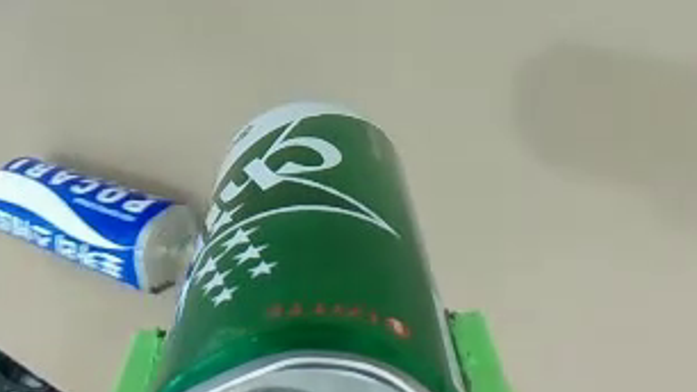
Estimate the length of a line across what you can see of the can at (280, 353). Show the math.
True size ≈ 3.8 cm
Edge pixels: (162, 353), (454, 353)
Apparent size = 454 - 162 = 292 px
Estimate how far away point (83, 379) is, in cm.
51.5
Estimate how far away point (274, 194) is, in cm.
13.5
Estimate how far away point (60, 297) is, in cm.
51.2
